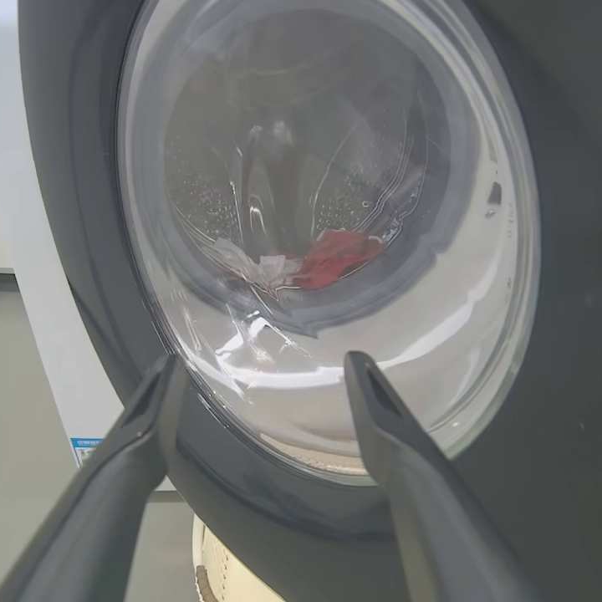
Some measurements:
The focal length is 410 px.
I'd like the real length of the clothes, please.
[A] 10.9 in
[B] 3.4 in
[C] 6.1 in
[B]
